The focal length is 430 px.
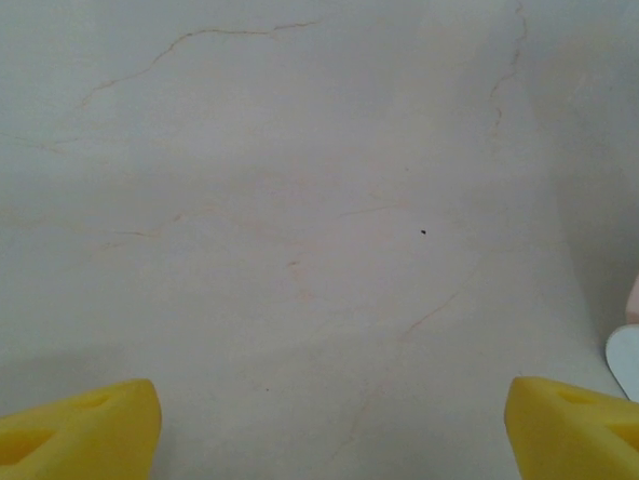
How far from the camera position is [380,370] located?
13.0 centimetres

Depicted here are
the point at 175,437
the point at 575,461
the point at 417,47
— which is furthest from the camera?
the point at 417,47

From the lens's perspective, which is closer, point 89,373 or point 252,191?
point 89,373

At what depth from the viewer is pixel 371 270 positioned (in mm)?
149

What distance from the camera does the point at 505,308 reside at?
152mm

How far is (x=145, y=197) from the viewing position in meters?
0.147

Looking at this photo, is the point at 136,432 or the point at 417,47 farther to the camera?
the point at 417,47

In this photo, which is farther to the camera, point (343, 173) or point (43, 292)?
point (343, 173)

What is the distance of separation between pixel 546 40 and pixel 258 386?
27.7 centimetres

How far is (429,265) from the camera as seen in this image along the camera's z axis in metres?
0.155

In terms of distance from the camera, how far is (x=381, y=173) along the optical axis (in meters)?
0.175

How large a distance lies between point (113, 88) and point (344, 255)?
0.116 m

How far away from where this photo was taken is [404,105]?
20.3 cm

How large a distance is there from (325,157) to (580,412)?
0.420ft

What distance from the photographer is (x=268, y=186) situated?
0.160m

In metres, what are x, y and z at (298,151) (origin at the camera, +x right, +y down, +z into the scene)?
(-0.009, -0.036, 0.173)

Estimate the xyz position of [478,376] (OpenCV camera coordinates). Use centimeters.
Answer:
(5.1, 4.4, 13.6)

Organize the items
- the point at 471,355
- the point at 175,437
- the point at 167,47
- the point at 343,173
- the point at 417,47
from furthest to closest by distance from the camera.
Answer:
the point at 417,47 → the point at 167,47 → the point at 343,173 → the point at 471,355 → the point at 175,437

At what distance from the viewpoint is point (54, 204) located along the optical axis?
13.9cm

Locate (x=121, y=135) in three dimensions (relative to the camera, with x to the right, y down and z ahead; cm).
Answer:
(-7.4, -3.9, 16.0)

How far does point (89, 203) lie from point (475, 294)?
0.137m

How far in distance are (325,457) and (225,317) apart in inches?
1.94

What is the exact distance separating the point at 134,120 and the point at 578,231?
0.189 m
